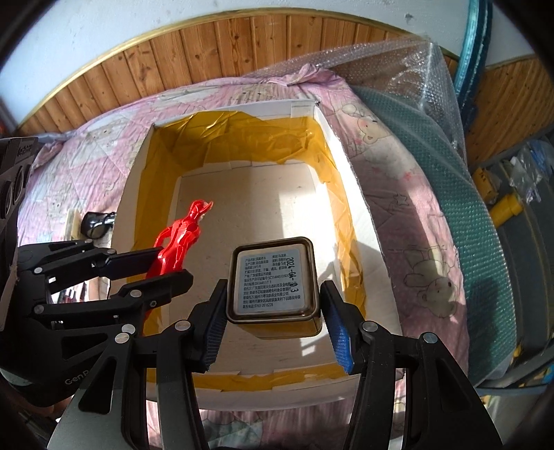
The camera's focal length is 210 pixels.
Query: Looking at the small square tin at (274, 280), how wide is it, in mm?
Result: Somewhere near 46 millimetres.
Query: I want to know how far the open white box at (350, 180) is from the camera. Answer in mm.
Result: It's about 177 millimetres away.
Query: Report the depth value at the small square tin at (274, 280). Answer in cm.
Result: Looks like 10.4 centimetres.
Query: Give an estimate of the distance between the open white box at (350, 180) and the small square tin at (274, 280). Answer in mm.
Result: The distance is about 121 millimetres.
